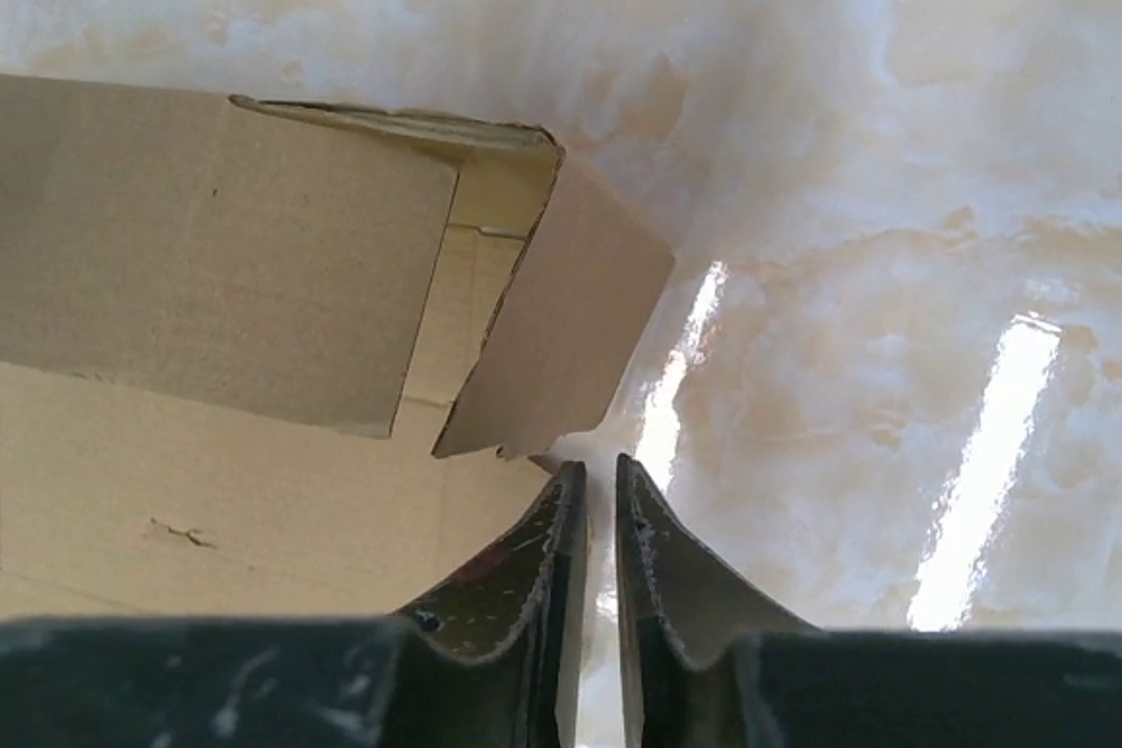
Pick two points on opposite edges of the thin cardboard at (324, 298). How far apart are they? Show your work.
Actual size ≈ 4.9 cm
Opposite edges: (314, 424), (341, 107)
Size in the image = √((341 − 314)² + (424 − 107)²) = 318 px
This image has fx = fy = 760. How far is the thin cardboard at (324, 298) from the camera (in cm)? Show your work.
Distance = focal length × actual size ÷ size in the image = 760 × 4.9 ÷ 318 = 11.7 cm
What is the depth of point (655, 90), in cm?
18.9
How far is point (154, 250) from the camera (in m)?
0.116
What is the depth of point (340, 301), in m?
0.113
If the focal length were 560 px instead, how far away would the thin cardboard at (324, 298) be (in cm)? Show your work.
Distance = focal length × actual size ÷ size in the image = 560 × 4.9 ÷ 318 = 8.6 cm
